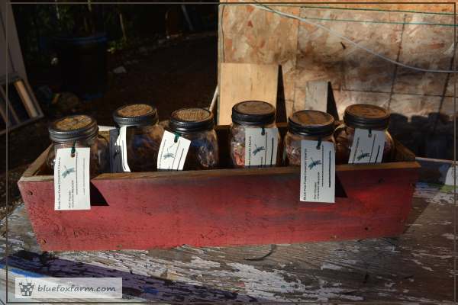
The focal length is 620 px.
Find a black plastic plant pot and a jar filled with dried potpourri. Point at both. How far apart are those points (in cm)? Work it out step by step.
Black plastic plant pot: pixel (83, 64), depth ≈ 297.9 cm
Jar filled with dried potpourri: pixel (139, 136), depth ≈ 95.1 cm
Difference across the image ≈ 68.8 cm
Depth difference = 297.9 − 95.1 = 202.8 cm
Total distance = √(difference across the image² + depth difference²) = √(68.8² + 202.8²) = 214.2 cm
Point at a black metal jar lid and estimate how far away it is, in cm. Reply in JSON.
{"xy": [73, 128], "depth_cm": 90.6}
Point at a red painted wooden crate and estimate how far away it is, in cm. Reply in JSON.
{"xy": [220, 206], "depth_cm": 92.7}
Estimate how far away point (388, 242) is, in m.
0.961
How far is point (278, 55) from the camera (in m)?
1.452
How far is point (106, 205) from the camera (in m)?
0.914
